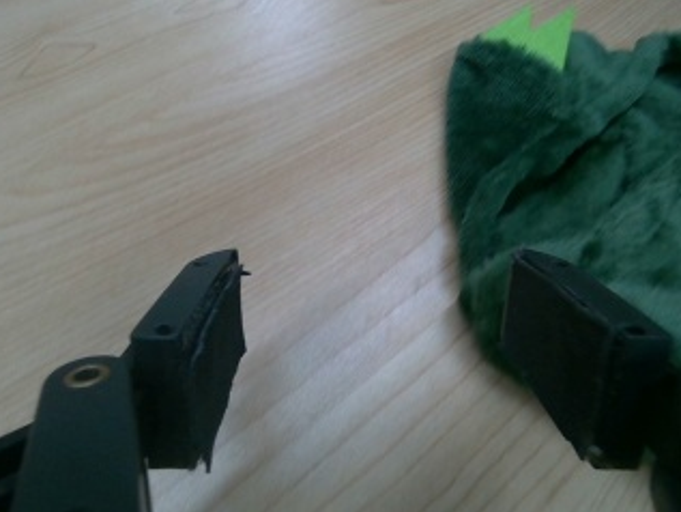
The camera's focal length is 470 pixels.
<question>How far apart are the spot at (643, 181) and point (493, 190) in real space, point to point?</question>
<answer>5.1 centimetres</answer>
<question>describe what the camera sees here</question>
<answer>A dark green plush fabric item with bright green felt spikes lies on a light wood-grain surface, with two black gripper fingers in the foreground.</answer>
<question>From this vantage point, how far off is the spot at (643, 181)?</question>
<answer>15.9 centimetres</answer>
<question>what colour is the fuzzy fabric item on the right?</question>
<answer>dark green</answer>
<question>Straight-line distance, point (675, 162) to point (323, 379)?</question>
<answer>14.1 centimetres</answer>
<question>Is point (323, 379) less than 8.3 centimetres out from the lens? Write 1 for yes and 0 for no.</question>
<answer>0</answer>
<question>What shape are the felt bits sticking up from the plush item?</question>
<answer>They're pointed, like triangular spikes.</answer>
